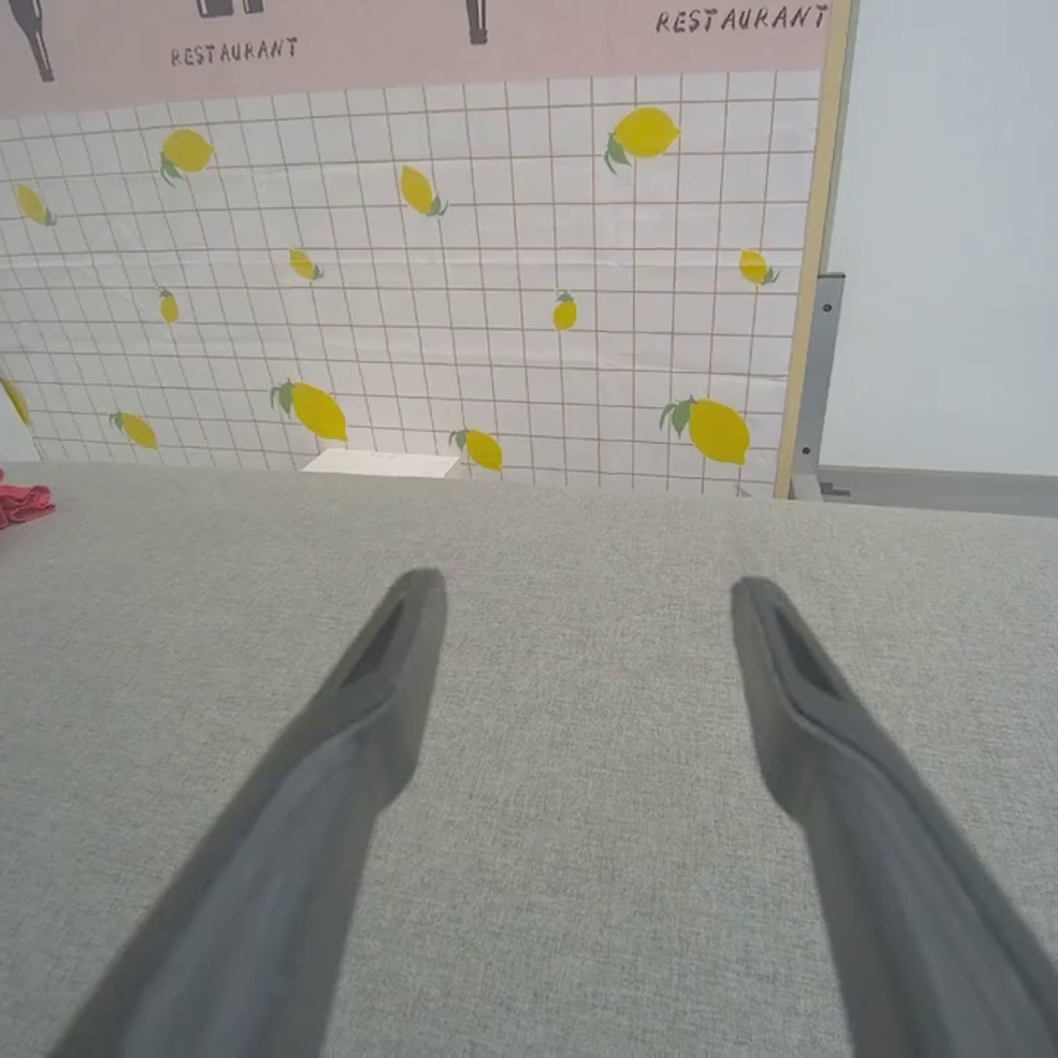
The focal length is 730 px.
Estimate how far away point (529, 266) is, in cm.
90.6
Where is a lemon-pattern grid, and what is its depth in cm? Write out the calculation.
Pixel: (466, 269)
Opposite edges: (363, 91), (370, 448)
Apparent size = sqrt((370 - 363)^2 + (448 - 91)^2) = 357 px
Physical size ≈ 46.2 cm
Distance = focal length * physical size / apparent size = 730 * 46.2 / 357 = 94.5 cm
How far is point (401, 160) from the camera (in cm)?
87.3
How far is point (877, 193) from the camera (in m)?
0.949
